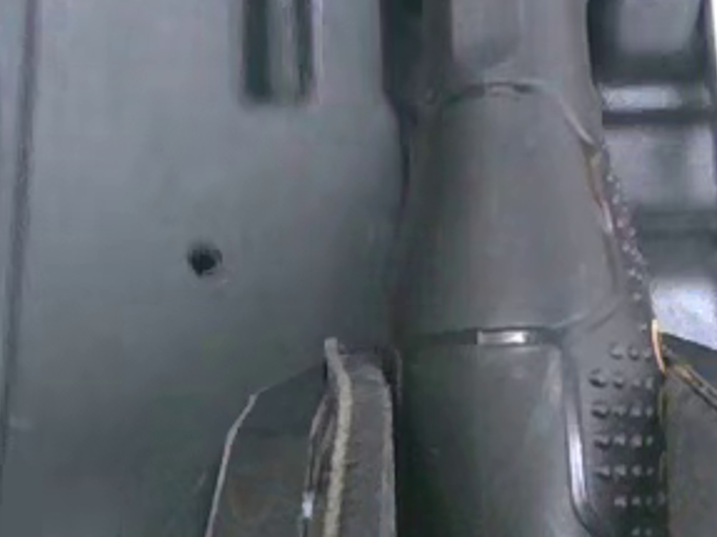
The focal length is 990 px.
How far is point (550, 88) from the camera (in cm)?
8.4
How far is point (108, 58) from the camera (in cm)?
10.7
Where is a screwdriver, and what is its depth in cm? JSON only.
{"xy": [523, 313], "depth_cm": 7.9}
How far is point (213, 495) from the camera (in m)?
0.066
